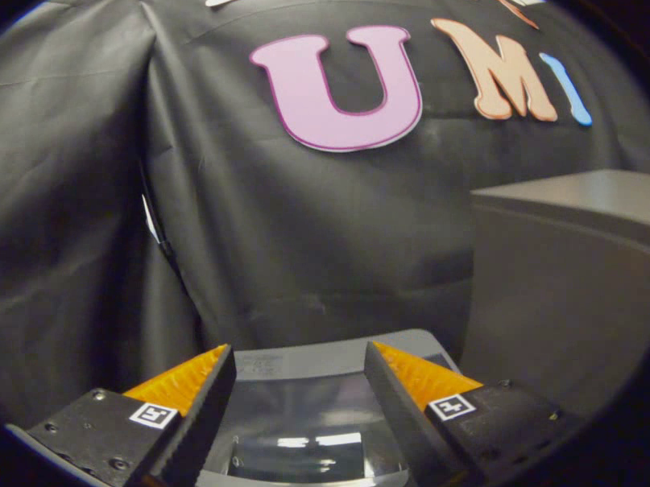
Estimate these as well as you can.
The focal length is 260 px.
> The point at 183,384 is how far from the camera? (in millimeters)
86
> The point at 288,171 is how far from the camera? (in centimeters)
35.8
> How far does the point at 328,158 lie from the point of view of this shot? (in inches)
14.0
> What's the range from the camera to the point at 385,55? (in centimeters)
29.2
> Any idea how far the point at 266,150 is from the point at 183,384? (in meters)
0.345
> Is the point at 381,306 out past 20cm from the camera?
yes
